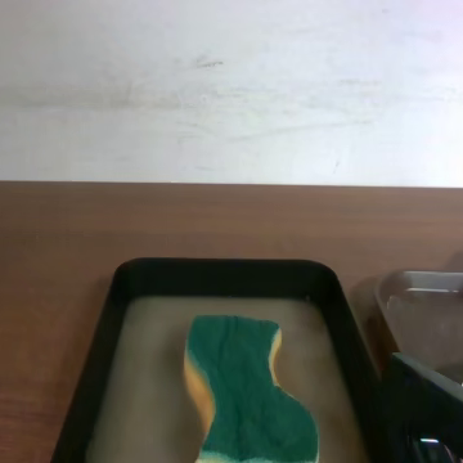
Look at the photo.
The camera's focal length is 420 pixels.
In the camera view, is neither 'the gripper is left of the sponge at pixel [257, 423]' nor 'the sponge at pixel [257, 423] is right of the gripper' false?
Yes.
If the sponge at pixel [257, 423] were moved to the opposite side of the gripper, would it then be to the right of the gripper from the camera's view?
No.
